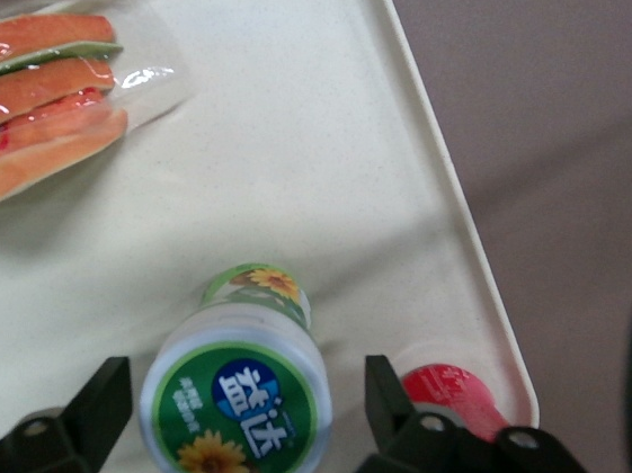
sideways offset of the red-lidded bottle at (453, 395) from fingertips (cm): 8.4 to the right
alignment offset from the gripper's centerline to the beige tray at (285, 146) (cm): 1.3 to the right and 7.8 up
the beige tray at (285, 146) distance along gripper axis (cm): 5.0
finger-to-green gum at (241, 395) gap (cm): 3.6
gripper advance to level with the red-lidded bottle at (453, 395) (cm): 2.6
